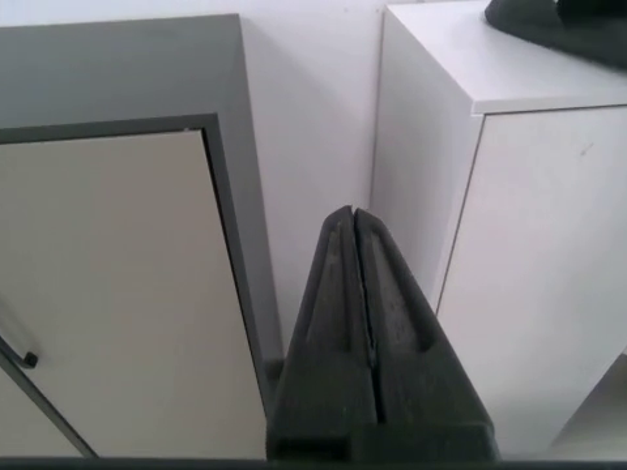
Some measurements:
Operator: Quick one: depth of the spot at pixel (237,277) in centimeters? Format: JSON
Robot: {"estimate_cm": 41.8}
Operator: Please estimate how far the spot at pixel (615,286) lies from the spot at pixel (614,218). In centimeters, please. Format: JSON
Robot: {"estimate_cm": 11.4}
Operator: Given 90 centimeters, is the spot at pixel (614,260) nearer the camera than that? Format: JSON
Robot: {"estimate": true}
